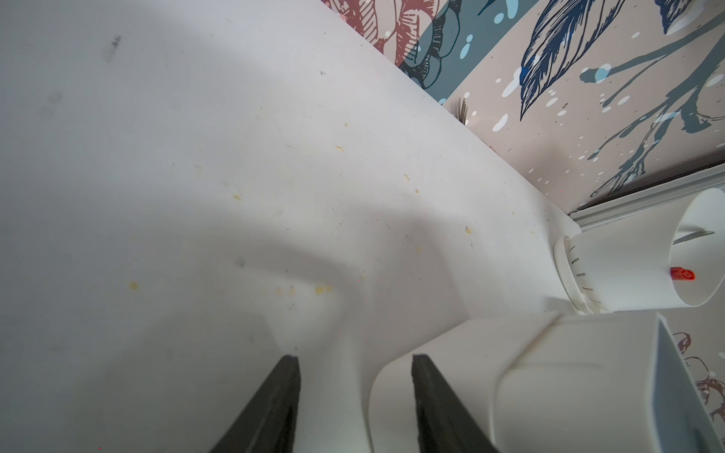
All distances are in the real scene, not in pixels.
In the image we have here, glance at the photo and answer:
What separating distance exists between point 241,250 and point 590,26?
1.439 feet

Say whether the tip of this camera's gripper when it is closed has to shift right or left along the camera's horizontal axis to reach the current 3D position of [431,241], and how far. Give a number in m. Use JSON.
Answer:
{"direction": "right", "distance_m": 0.058}

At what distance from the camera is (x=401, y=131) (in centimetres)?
23.1

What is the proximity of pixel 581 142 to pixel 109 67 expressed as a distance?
633 mm

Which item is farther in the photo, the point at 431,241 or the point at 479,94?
the point at 479,94

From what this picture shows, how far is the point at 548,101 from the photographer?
0.384 m

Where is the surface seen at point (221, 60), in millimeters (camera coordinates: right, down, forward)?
(-73, -80, 135)

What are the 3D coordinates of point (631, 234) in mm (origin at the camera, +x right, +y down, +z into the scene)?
(356, 16, 330)

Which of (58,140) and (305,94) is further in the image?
(305,94)

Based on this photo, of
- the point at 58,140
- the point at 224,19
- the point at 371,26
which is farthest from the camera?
the point at 371,26

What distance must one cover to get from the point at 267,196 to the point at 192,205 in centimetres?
3.2

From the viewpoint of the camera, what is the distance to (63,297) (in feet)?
0.242

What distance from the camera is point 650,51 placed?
13.00 inches

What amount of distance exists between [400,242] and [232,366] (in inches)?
4.65

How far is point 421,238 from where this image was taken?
7.67 inches

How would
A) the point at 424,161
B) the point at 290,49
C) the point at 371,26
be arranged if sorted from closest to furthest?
the point at 290,49 → the point at 424,161 → the point at 371,26

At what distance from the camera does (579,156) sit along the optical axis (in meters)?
0.499

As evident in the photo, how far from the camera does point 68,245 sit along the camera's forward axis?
0.256ft

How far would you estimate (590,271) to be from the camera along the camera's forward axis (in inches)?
13.95

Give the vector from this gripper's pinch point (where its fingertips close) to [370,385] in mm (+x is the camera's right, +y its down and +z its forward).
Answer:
(6, 26, 31)

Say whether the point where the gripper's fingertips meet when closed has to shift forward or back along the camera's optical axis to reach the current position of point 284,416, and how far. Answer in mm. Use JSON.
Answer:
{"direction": "back", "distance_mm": 17}

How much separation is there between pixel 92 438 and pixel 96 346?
22 millimetres

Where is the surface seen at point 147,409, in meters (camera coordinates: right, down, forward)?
(-0.064, 0.053, 0.077)

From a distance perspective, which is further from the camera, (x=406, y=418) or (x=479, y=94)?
(x=479, y=94)

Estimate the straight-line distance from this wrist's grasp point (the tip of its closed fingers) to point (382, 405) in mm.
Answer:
35

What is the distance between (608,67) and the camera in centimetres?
34.6

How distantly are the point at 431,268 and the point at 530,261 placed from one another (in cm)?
21.7
